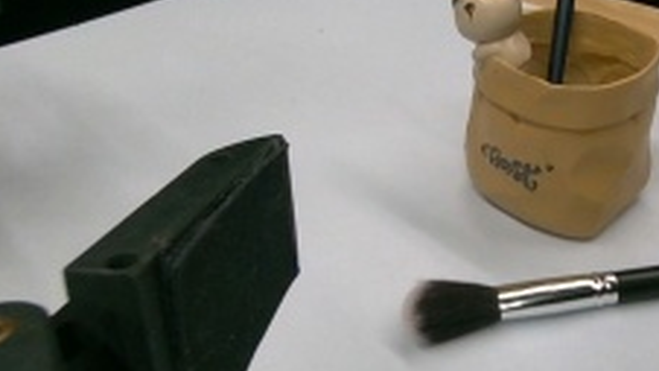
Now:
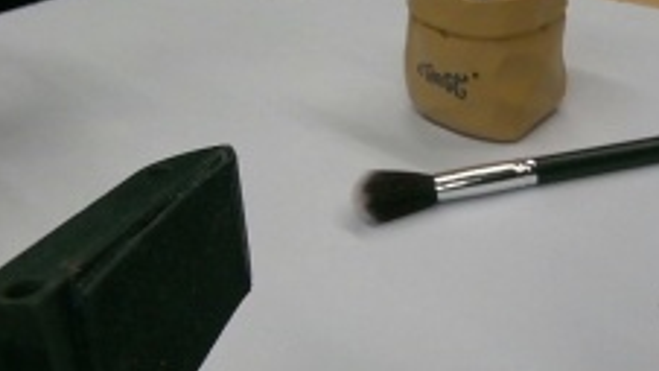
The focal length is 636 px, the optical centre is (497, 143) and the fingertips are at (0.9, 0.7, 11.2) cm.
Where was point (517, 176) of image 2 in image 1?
[594, 295]
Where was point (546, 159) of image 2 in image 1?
[629, 274]
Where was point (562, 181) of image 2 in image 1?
[646, 302]
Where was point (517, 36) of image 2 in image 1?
[602, 128]
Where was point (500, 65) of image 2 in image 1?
[579, 159]
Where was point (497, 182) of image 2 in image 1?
[570, 301]
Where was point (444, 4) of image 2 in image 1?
[519, 87]
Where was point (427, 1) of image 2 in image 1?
[498, 81]
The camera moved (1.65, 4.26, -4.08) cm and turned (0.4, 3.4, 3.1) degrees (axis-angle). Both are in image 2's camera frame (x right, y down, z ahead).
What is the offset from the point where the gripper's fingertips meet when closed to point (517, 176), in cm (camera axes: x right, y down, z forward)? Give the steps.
Same point in image 1: (594, 295)
Lens distortion: small
Without the rotation = (594, 295) rotated by (-0.4, -3.4, -3.1) degrees = (564, 294)
Disparity in y = 294 - 176 = 118 px
Pixels from centre = 294 - 143 = 151 px
Depth = (focal length * move down - pixels from centre * move ahead) / disparity = (636 * 4.26 - 151 * (-4.08)) / 118 = (2709.36 - (-616.08)) / 118 = 3325.44 / 118 = 28.2 cm
Right of the camera = (x - centre x) * depth / focal length = (517 - 497) * 28.2 / 636 = 0.9 cm
Down from the camera = (y - centre y) * depth / focal length = (176 - 143) * 28.2 / 636 = 1.5 cm
From the fingertips = (right, down, depth) - fingertips = (0.9, 1.5, 28.2) - (0.9, 0.7, 11.2) = (0.0, 0.8, 17.0) cm
Would the fingertips close on that exact spot? no
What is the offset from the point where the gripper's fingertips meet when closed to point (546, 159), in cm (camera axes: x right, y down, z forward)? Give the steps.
Same point in image 1: (629, 274)
Lens distortion: small
Without the rotation = (629, 274) rotated by (-0.4, -3.4, -3.1) degrees = (597, 271)
Disparity in y = 271 - 159 = 112 px
Pixels from centre = 271 - 143 = 128 px
Depth = (focal length * move down - pixels from centre * move ahead) / disparity = (636 * 4.26 - 128 * (-4.08)) / 112 = (2709.36 - (-522.24)) / 112 = 3231.6 / 112 = 28.9 cm
Right of the camera = (x - centre x) * depth / focal length = (546 - 497) * 28.9 / 636 = 2.2 cm
Down from the camera = (y - centre y) * depth / focal length = (159 - 143) * 28.9 / 636 = 0.7 cm
From the fingertips = (right, down, depth) - fingertips = (2.2, 0.7, 28.9) - (0.9, 0.7, 11.2) = (1.3, 0.0, 17.7) cm
Would the fingertips close on that exact spot? no
